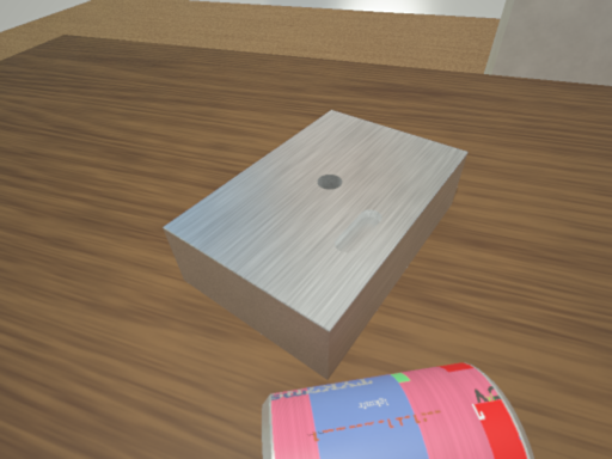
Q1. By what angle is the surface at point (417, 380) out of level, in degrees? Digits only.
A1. 40

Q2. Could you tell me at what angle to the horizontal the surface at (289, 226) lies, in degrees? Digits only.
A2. 0

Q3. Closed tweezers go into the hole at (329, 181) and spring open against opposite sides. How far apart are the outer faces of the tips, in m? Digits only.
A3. 0.020

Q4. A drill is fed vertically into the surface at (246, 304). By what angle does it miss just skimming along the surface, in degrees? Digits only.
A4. 0

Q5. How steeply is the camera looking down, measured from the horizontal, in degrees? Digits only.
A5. 44

